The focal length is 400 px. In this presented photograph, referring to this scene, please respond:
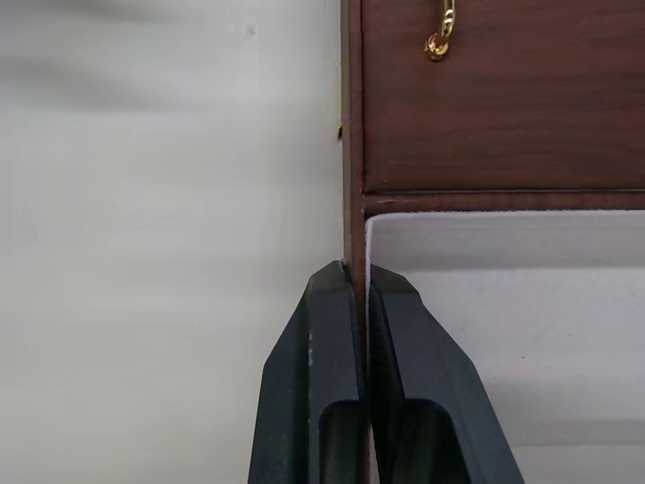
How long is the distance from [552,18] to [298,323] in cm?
9.1

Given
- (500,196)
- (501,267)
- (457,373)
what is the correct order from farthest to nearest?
1. (501,267)
2. (500,196)
3. (457,373)

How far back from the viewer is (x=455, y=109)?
0.286 feet

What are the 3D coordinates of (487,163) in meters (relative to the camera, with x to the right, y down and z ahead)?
(0.037, -0.017, 0.086)

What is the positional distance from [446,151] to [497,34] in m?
0.031

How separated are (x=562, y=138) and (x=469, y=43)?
0.030 m

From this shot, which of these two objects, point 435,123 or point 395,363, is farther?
point 435,123

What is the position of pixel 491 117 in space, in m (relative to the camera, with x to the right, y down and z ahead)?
(0.039, -0.028, 0.087)

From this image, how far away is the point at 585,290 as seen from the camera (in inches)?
4.29

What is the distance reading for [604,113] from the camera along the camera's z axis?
0.089m

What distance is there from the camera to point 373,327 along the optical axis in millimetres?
76

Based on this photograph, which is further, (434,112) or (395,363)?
(434,112)

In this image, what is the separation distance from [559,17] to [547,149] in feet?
0.107

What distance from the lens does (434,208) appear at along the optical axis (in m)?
0.082

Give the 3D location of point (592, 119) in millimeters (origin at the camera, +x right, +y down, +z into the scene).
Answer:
(63, -28, 89)

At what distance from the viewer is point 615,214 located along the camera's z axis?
107 mm

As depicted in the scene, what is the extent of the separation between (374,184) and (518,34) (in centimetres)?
5.0

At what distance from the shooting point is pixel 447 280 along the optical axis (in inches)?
4.26

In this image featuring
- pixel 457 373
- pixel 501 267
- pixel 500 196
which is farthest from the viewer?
pixel 501 267

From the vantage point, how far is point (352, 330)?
0.222 ft

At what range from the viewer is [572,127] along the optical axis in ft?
0.289

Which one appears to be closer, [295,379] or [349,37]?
[295,379]

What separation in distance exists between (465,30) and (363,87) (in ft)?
0.090
